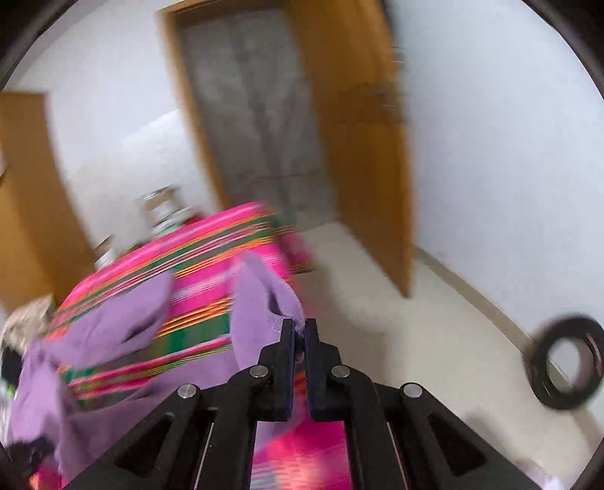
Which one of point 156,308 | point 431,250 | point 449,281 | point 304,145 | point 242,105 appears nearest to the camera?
point 156,308

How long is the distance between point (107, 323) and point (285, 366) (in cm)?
37.9

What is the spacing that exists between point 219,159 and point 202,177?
11.82 inches

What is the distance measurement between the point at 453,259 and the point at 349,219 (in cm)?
82.6

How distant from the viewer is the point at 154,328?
26.4cm

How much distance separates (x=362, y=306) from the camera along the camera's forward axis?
1.130m

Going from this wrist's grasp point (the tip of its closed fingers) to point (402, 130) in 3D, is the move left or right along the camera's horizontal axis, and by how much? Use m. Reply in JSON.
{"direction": "right", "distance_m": 0.352}

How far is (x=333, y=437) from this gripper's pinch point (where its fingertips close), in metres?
0.093

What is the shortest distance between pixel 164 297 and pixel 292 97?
5.399 feet

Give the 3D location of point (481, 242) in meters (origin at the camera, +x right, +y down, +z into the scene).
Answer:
(0.778, -0.091, 0.763)

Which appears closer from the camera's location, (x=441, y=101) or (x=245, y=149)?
(x=441, y=101)

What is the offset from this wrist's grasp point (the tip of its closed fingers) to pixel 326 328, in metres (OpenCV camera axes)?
(0.129, 0.271, 0.946)

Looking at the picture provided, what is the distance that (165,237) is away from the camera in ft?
1.918

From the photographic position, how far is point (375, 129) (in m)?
0.794

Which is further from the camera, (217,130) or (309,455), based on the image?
(217,130)

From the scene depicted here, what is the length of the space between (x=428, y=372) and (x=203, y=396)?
0.948 meters

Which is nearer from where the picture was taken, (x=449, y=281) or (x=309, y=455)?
(x=309, y=455)

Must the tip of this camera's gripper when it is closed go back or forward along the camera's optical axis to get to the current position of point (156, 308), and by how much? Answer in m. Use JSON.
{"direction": "forward", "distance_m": 0.148}

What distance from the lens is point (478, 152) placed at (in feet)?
1.951

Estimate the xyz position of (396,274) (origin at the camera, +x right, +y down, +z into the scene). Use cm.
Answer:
(49.5, 5.5, 110.6)

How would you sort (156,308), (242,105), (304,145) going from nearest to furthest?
(156,308) < (242,105) < (304,145)

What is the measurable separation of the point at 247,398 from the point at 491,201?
984 mm

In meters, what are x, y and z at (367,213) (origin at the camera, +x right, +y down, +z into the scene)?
(0.384, -0.289, 1.259)

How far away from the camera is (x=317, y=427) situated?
0.466 feet

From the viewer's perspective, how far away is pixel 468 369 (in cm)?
67.2

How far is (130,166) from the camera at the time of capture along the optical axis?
1025 mm

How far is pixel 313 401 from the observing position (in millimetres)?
68
